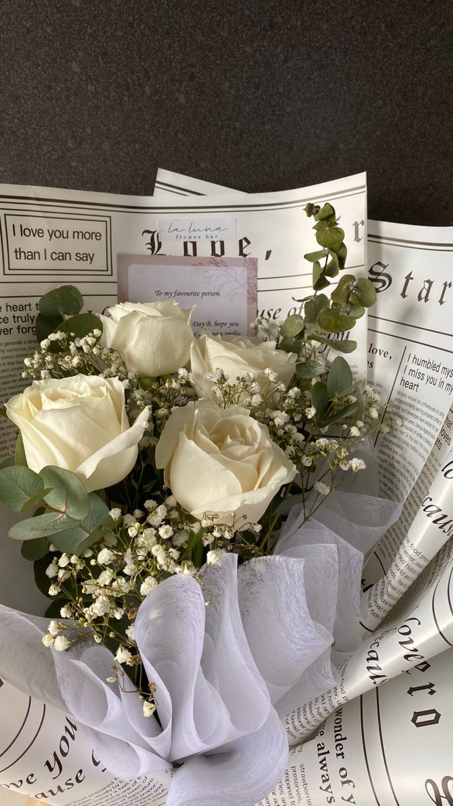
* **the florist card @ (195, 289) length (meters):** 0.10
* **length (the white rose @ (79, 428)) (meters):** 0.07
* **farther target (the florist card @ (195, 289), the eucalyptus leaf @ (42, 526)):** florist card
